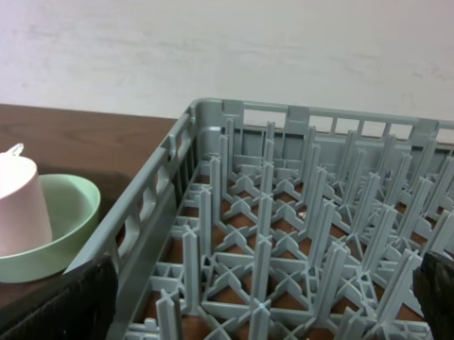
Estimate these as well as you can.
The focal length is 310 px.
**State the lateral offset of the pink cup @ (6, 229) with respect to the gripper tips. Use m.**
0.204 metres left, more or less.

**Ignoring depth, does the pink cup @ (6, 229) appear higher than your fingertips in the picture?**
Yes.

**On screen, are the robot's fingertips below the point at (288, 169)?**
Yes.

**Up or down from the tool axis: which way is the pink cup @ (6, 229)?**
The gripper should go down.

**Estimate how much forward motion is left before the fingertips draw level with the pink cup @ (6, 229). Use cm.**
That'd be 12.7 centimetres.

